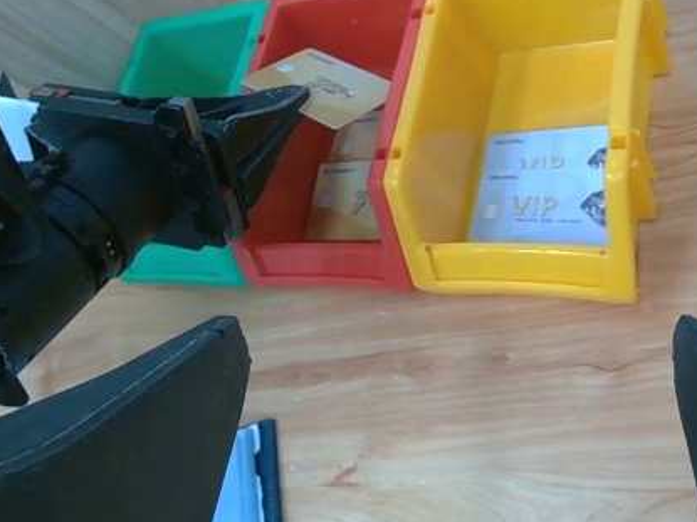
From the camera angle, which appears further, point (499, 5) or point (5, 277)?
point (499, 5)

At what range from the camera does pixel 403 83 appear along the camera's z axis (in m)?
0.380

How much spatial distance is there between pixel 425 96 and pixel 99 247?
17.4 centimetres

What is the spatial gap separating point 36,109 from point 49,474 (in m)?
0.308

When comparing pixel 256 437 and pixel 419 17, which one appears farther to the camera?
pixel 256 437

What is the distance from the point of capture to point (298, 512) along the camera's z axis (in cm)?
41.5

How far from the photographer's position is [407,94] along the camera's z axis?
37.5 centimetres

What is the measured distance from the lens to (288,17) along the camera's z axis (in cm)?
46.9

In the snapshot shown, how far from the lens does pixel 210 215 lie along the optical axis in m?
0.360

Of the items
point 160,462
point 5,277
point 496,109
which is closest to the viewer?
point 160,462

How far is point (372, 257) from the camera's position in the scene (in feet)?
1.301

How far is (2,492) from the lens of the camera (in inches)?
3.10

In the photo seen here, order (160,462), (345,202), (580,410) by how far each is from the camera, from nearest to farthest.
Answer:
(160,462)
(580,410)
(345,202)

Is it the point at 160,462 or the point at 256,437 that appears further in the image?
the point at 256,437

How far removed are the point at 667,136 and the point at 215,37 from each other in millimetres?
313

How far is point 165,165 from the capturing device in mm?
344

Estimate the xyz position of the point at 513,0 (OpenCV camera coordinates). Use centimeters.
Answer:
(9.2, -14.6, 39.2)

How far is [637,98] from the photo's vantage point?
0.322 meters

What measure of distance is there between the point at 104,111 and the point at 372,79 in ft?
0.486

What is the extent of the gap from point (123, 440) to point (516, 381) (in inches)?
11.51

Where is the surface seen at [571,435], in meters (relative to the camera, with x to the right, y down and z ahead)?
(0.110, 0.086, 0.342)

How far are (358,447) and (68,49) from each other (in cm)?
33.0

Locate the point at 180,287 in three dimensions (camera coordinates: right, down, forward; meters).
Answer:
(-0.117, 0.019, 0.538)
